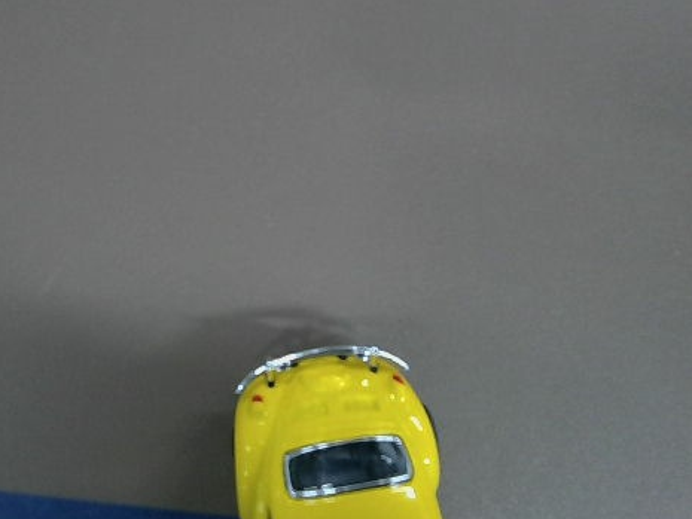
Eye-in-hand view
closest to cam between the spot at (x=30, y=226) and the spot at (x=564, y=95)?
(A) the spot at (x=564, y=95)
(B) the spot at (x=30, y=226)
(B)
Say the depth of the spot at (x=316, y=326).
(A) 180 millimetres
(B) 318 millimetres
(C) 101 millimetres
(A)
How much distance separates the camera from the spot at (x=72, y=39)?
(A) 284 millimetres
(B) 103 millimetres
(C) 171 millimetres
(C)
Depth to the spot at (x=439, y=423), please.
(A) 42 millimetres
(B) 88 millimetres
(C) 185 millimetres
(C)
Seen from the camera, which is farther off, the spot at (x=347, y=472) or the spot at (x=540, y=34)?
(A) the spot at (x=347, y=472)
(B) the spot at (x=540, y=34)
(B)
Report the point-to-point distance between the spot at (x=316, y=326) and the spot at (x=347, y=472).
(A) 51 millimetres
(B) 30 millimetres
(C) 87 millimetres
(A)
